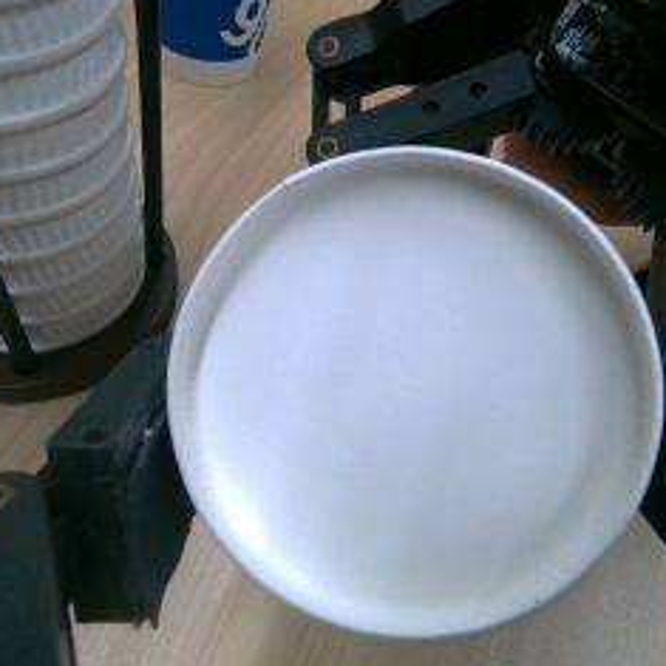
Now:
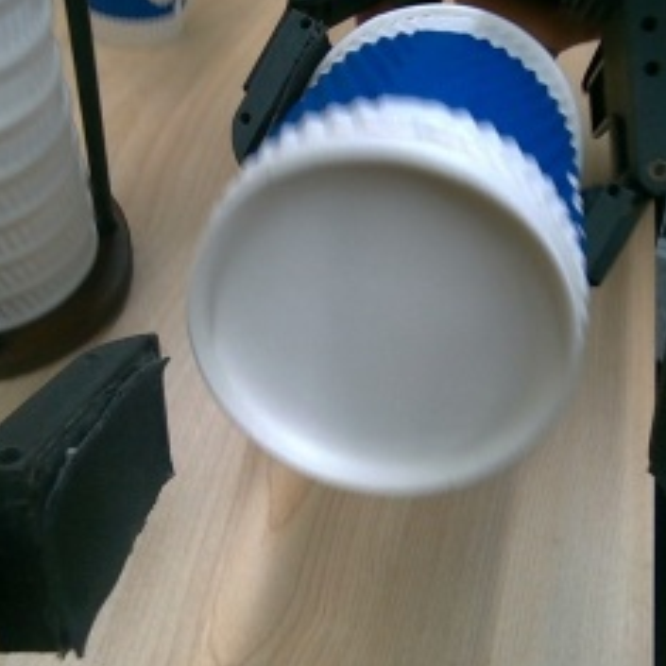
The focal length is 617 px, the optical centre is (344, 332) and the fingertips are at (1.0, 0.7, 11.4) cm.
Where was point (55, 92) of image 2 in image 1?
[119, 129]
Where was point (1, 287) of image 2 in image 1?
[45, 311]
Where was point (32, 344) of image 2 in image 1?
[68, 369]
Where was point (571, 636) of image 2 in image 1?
out of view
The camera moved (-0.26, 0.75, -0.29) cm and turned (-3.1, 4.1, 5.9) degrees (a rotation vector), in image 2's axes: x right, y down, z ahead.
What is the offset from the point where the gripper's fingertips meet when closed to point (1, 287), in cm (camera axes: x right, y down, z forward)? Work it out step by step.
In image 1: (45, 311)
Lens distortion: small
With the camera's turn undone = (45, 311) rotated by (3.1, -4.1, -5.9) degrees = (-15, 311)
Shift in y = 311 − 287 = 24 px
Pixels from centre = 311 − 332 = -21 px
Depth = (focal length × move down − pixels from centre × move ahead) ÷ shift = (617 × 0.75 − (-21) × (-0.29)) ÷ 24 = (462.75 − 6.09) ÷ 24 = 456.66 ÷ 24 = 19.0 cm
Right of the camera = (x − centre x) × depth ÷ focal length = (1 − 344) × 19.0 ÷ 617 = -10.6 cm
Down from the camera = (y − centre y) × depth ÷ focal length = (287 − 332) × 19.0 ÷ 617 = -1.4 cm
Offset = (right, down, depth) − fingertips = (-10.6, -1.4, 19.0) − (1.0, 0.7, 11.4) = (-11.6, -2.1, 7.6) cm
Between the fingers? no
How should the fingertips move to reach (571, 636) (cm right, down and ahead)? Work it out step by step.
In image 1: out of view, so can't triangulate
Depth ≈ 19.3 cm
Right of the camera = (x − centre x) × depth ÷ focal length = (571 − 344) × 19.3 ÷ 617 = 7.1 cm
Down from the camera = (y − centre y) × depth ÷ focal length = (636 − 332) × 19.3 ÷ 617 = 9.5 cm
Offset = (right, down, depth) − fingertips = (7.1, 9.5, 19.3) − (1.0, 0.7, 11.4) = (6.1, 8.8, 7.9) cm
Between the fingers? no
